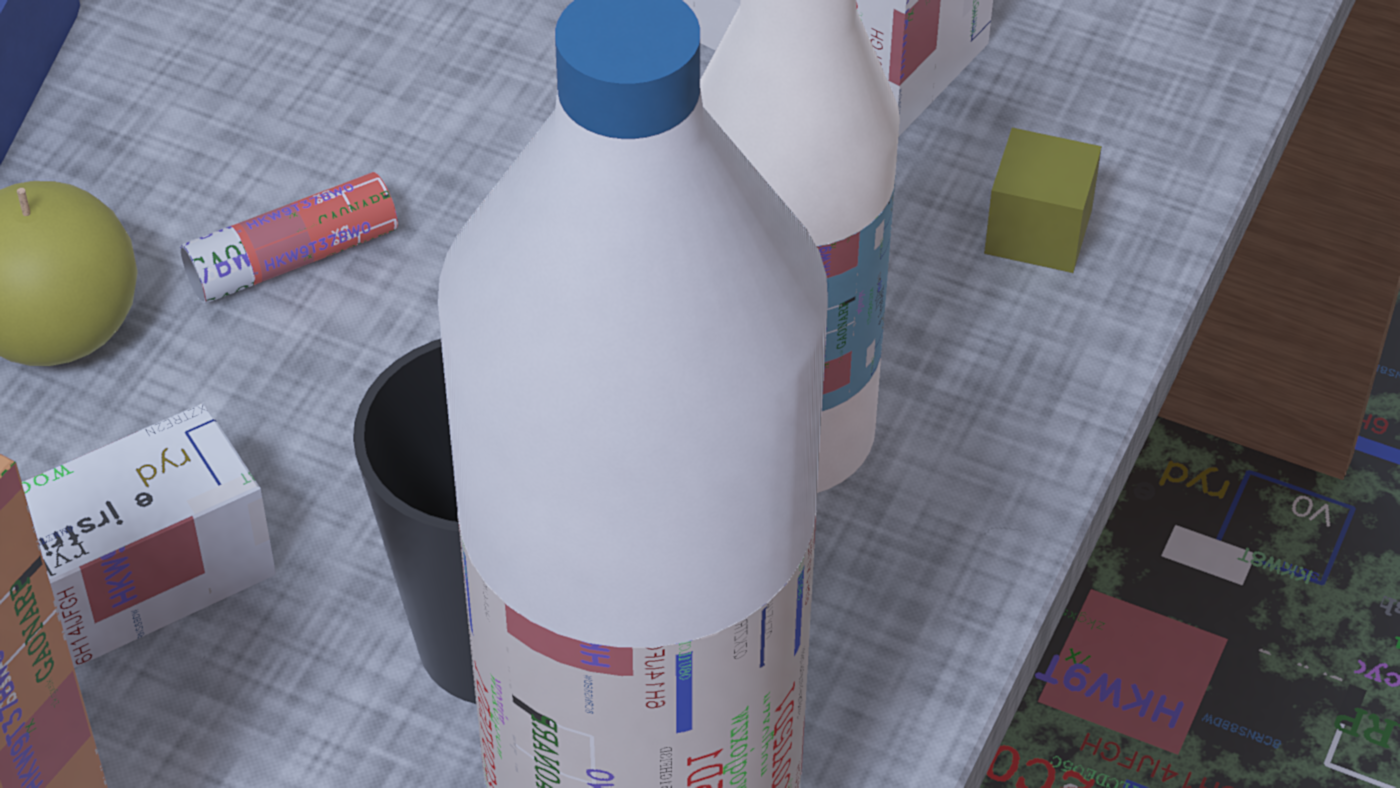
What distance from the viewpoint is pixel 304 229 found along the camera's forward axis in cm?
96.3

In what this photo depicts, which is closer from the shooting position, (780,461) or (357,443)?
(780,461)

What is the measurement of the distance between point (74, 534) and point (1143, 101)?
41.0 centimetres

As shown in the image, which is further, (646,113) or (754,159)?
(754,159)

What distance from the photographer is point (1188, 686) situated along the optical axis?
1745 millimetres

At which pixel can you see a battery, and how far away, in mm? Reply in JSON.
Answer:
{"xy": [289, 237], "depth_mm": 961}

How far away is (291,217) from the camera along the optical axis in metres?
0.96

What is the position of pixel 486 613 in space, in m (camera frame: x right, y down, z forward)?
(-0.052, 0.054, 0.712)

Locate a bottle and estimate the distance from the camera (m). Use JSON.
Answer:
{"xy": [635, 431], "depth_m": 0.629}

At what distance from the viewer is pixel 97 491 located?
33.84 inches

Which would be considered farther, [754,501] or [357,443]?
[357,443]

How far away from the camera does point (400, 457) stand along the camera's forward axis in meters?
0.84

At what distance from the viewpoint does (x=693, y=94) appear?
1.977 ft

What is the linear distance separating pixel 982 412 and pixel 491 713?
24.9 centimetres

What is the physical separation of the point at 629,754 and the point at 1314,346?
1.13 meters

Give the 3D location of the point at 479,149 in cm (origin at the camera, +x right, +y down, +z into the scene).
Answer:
(-7.7, -8.5, 101.3)

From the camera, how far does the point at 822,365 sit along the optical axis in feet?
2.19

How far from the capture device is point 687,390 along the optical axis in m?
0.63

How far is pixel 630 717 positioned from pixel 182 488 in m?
0.21
